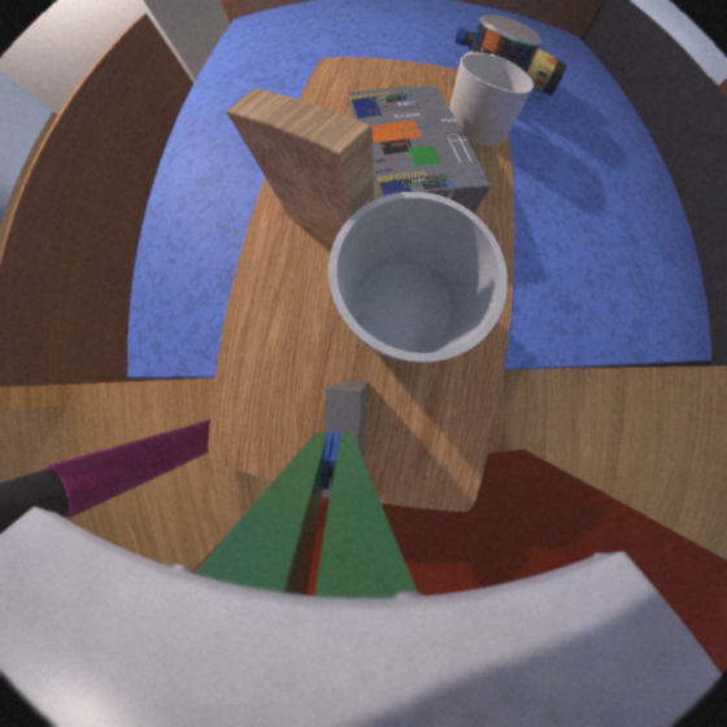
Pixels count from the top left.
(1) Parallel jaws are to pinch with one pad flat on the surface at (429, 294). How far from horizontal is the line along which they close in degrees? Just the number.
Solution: 90
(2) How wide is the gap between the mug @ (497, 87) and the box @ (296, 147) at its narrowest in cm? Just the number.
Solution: 17.2
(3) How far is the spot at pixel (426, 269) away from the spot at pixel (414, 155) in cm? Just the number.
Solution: 9.9
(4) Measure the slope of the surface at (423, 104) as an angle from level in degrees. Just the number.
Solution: 0
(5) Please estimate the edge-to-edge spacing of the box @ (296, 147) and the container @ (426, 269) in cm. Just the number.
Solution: 0.8
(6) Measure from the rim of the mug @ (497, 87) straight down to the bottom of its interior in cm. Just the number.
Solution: 8.0
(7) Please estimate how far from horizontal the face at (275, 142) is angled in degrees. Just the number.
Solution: 90
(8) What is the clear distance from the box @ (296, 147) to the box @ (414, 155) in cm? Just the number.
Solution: 1.3
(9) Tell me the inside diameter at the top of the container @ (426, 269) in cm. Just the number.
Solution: 8.8
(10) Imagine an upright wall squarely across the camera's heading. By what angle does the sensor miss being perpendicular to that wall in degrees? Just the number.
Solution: 3
